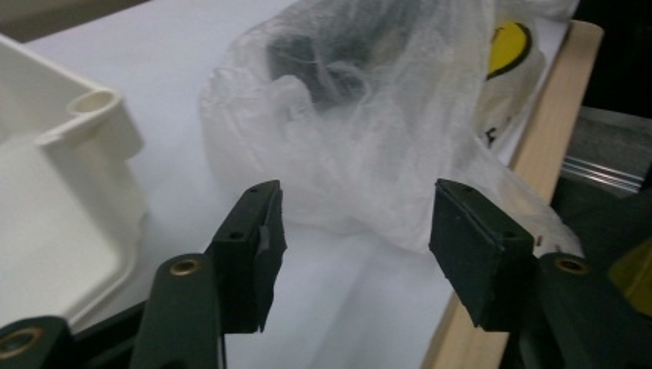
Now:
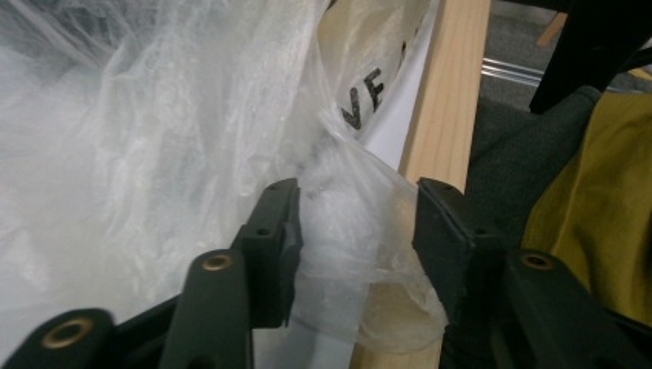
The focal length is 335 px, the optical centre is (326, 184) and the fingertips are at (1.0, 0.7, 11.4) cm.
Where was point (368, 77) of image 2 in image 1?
[488, 131]
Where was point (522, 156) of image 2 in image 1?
[608, 224]
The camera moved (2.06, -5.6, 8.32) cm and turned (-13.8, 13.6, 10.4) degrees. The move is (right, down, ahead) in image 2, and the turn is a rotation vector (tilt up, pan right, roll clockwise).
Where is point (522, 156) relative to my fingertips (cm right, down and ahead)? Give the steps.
In image 1: (608, 224)
Lens distortion: small
With the camera's turn undone = (608, 224) rotated by (13.8, -13.6, -10.4) degrees = (492, 105)
Shift in y = 105 - 156 = -51 px
Pixels from centre = 105 - 184 = -79 px
Depth = (focal length * move down - pixels from centre * move ahead) / shift = (335 * (-5.6) - (-79) * 8.32) / (-51) = (-1876 - (-657.28)) / (-51) = -1218.72 / (-51) = 23.9 cm
Right of the camera ~ 14.1 cm
Down from the camera ~ -2.1 cm
From the fingertips = (right, down, depth) - fingertips = (14.1, -2.1, 23.9) - (1.0, 0.7, 11.4) = (13.1, -2.8, 12.5) cm
Between the fingers? no
